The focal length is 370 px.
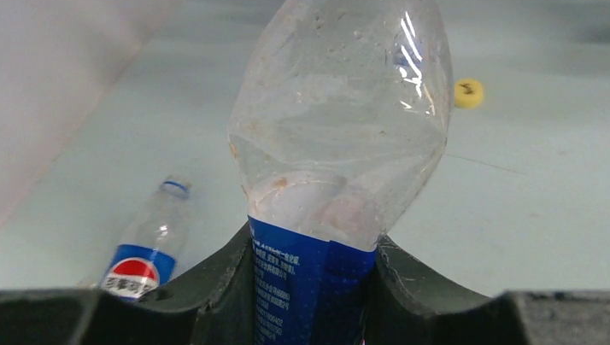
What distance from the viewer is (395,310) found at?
66mm

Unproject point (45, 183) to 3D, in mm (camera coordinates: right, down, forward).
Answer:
(-377, 16, 546)

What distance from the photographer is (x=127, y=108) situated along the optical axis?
565mm

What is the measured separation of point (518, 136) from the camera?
0.332m

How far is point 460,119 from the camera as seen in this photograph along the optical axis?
0.360m

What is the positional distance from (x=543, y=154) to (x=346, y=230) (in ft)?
0.990

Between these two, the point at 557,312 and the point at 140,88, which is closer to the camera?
the point at 557,312

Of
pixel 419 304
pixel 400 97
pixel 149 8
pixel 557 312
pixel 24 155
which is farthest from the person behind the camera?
pixel 149 8

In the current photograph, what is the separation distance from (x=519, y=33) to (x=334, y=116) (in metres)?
0.395

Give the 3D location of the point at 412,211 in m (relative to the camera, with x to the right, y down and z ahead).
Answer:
(0.098, 0.036, 0.331)

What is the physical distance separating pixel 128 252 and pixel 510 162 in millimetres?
364

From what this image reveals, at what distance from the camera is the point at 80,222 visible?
477 mm

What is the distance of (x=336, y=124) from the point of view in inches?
3.59

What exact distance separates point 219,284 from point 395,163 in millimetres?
49

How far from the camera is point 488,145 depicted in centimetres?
33.7

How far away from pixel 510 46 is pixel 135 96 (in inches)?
20.34

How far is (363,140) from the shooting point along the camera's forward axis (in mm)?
90

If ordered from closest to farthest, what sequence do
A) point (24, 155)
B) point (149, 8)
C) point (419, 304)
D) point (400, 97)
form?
point (419, 304), point (400, 97), point (24, 155), point (149, 8)

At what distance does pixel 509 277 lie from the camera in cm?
27.7

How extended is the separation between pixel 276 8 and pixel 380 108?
0.530 meters

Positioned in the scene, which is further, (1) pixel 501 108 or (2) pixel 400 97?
(1) pixel 501 108

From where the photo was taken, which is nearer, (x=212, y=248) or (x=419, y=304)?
(x=419, y=304)

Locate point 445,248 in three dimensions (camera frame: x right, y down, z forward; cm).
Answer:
(11.9, 6.4, 30.5)
